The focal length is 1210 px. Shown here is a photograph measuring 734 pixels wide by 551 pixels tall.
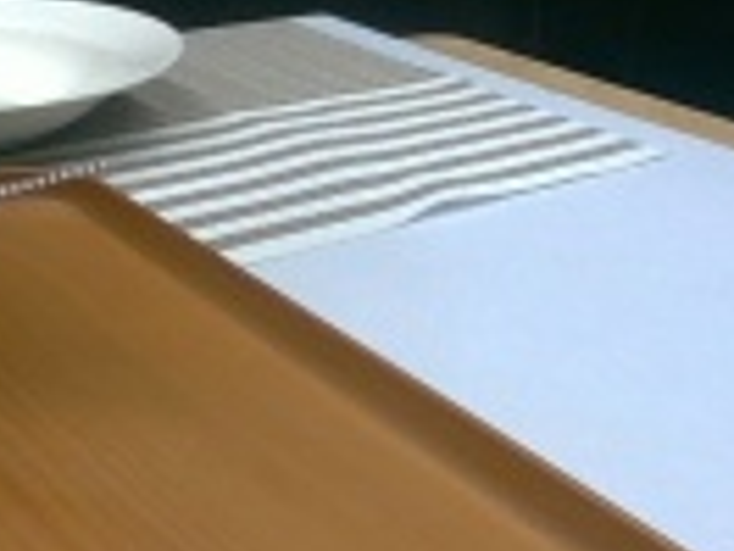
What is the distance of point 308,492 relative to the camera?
283mm

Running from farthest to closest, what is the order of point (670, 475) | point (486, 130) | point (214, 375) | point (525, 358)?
point (486, 130)
point (525, 358)
point (214, 375)
point (670, 475)

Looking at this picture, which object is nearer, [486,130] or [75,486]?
[75,486]

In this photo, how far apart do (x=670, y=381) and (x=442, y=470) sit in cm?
9.2

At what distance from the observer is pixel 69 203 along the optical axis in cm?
44.0

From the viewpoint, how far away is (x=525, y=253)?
0.44m

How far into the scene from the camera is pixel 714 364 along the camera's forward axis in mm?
363

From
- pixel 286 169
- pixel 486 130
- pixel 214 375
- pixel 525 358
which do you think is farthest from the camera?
pixel 486 130

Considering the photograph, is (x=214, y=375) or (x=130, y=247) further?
(x=130, y=247)

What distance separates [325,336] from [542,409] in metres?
0.06

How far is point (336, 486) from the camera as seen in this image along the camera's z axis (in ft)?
0.94

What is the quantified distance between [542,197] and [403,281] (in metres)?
0.11

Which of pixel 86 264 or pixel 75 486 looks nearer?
pixel 75 486

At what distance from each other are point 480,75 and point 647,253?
0.836 ft

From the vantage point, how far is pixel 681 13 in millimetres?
1548

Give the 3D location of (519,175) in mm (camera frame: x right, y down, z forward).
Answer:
(65, -42, 517)

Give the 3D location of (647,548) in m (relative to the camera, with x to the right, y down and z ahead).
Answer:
(0.059, 0.057, 0.252)

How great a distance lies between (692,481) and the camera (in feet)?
0.99

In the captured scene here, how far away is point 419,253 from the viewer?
43.0 cm

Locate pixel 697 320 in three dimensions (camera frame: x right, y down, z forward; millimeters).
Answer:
(108, 15, 393)

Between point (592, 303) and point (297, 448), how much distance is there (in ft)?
0.46

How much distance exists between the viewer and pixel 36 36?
60.1cm

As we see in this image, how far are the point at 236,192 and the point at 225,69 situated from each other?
7.46 inches
